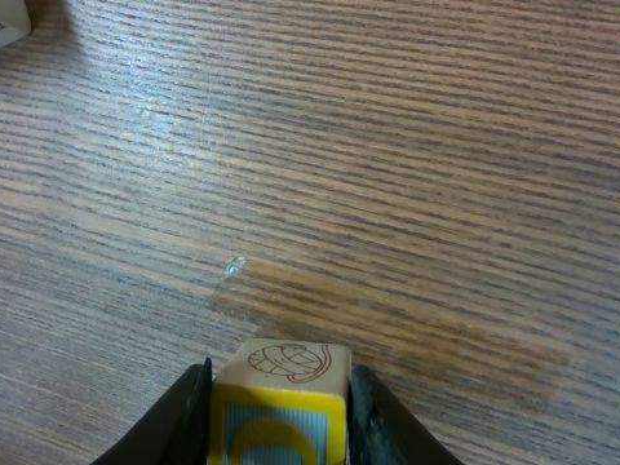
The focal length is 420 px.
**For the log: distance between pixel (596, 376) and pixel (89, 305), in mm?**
About 139 mm, straight-line.

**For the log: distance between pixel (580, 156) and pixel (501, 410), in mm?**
About 65 mm, straight-line.

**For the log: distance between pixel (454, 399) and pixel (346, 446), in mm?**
About 40 mm, straight-line.

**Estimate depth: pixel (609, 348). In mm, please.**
The camera is 105 mm from pixel (609, 348).

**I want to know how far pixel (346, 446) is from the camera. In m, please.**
0.085 m or so.

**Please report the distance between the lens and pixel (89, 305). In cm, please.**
The camera is 12.4 cm from pixel (89, 305).

